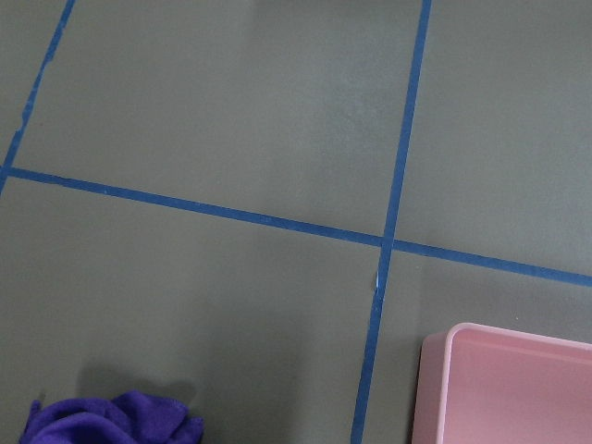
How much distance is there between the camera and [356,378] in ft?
1.257

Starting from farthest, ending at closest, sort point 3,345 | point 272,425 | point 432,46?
point 432,46, point 3,345, point 272,425

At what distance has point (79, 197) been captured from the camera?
0.434m

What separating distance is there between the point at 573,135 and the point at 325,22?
0.284 metres

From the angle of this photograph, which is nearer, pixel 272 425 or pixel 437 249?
pixel 272 425

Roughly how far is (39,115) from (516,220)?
0.503m

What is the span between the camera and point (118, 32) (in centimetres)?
47.8

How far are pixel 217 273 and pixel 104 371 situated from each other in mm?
135

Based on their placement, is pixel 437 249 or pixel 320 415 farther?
pixel 437 249

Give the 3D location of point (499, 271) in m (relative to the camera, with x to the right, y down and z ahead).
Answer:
(0.190, 0.048, 0.400)

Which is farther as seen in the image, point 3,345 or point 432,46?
point 432,46

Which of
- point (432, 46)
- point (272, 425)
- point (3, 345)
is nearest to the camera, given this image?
point (272, 425)

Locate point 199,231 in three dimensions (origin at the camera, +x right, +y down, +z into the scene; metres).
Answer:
(-0.096, 0.011, 0.420)

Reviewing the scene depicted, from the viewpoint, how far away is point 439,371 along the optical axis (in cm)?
30.0

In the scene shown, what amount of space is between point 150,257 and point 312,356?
0.181 meters

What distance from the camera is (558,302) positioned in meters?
0.392

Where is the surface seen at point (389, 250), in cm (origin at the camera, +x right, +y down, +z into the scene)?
(8.9, 2.8, 40.9)

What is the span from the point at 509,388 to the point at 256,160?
31.5cm

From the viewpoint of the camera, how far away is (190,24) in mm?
478

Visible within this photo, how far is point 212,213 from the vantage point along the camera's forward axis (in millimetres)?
424

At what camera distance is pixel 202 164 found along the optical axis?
1.434ft

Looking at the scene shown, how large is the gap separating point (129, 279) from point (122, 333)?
0.164ft

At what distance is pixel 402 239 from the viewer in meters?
0.411
